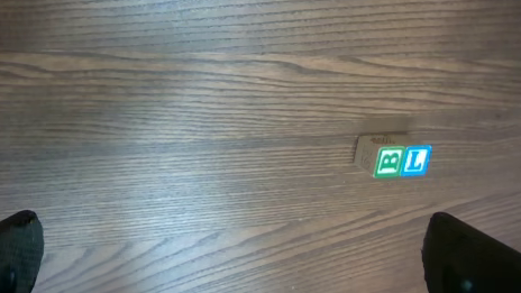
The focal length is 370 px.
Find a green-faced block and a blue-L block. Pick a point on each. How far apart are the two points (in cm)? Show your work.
Green-faced block: at (391, 153), depth ≈ 32.5 cm
Blue-L block: at (417, 162), depth ≈ 33.5 cm
Gap in the image plane ≈ 3.0 cm
Depth gap = 33.5 − 32.5 = 1.0 cm
Distance = √(gap in the image plane² + depth gap²) = √(3.0² + 1.0²) = 3.2 cm
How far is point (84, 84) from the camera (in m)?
0.261
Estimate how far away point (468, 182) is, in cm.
41.8
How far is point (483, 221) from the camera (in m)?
0.448
